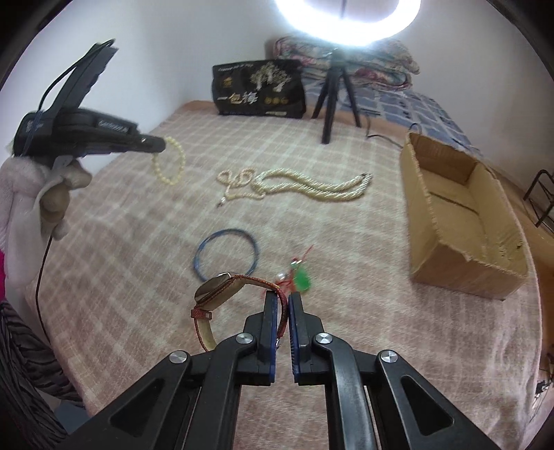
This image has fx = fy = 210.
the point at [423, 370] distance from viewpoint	5.3 inches.
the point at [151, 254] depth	8.8 inches.
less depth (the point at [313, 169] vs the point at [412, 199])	The point at [412, 199].
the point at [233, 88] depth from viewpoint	16.5 inches.
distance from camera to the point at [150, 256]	8.7 inches.
